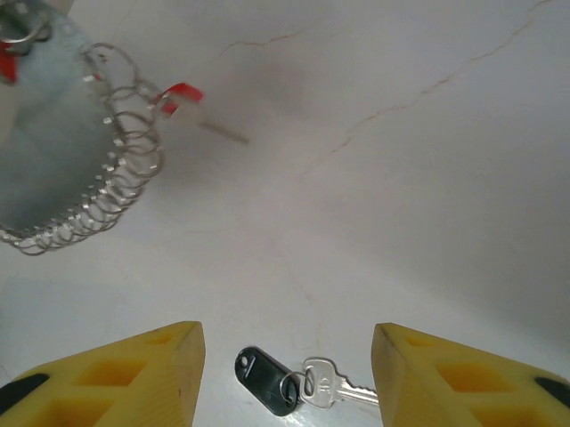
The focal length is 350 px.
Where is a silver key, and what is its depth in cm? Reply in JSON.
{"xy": [336, 386], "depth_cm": 18.4}
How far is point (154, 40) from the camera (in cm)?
37.9
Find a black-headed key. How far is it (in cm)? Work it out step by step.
Pixel: (263, 381)
Opposite edges: (239, 352), (296, 406)
Size in the image = sqrt((296 - 239)^2 + (406 - 352)^2) = 79 px
Physical size ≈ 4.8 cm
Depth = focal length * physical size / size in the image = 350 * 4.8 / 79 = 21.3 cm
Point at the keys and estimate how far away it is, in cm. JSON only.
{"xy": [297, 387], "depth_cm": 19.4}
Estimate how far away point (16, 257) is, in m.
0.42
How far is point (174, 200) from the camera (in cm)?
29.2
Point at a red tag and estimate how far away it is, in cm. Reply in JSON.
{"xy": [181, 91], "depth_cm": 32.5}
